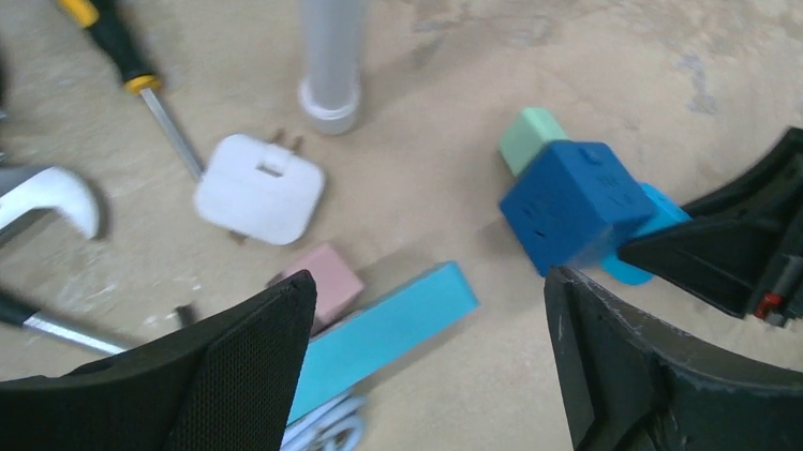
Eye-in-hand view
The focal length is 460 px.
Tell me which way, left or right, the TCP should go for the teal power strip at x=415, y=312. Reply in plain English. Easy: left.
left or right for the pipe at x=336, y=35
Reply in plain English. The pipe at x=336, y=35? left.
Work out how far the gripper fingertips are from the blue cube socket at x=576, y=205. Roughly is fine. Reply in plain English. 0.13 m.
The teal power strip: still ahead of the fingertips after they advance 0.07 m in the direction they face? Answer yes or no. No.
What is the depth gap between the gripper fingertips and the pipe at x=336, y=35, along the approach direction only? Roughly is fine. Reply in plain English. The pipe at x=336, y=35: 0.09 m.
